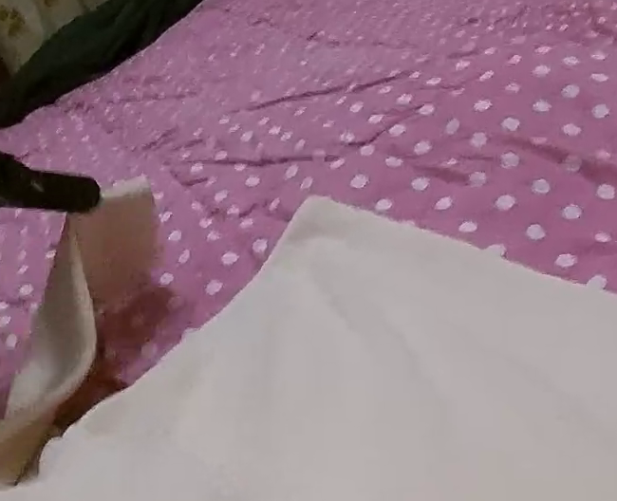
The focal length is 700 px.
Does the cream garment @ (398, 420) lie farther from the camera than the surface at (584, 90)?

No.

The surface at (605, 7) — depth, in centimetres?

68 centimetres.

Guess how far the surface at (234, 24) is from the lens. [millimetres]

1020 millimetres.

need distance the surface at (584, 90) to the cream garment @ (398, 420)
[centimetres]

26 centimetres.

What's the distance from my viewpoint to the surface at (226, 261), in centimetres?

42 centimetres.

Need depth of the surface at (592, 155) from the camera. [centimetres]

37 centimetres.

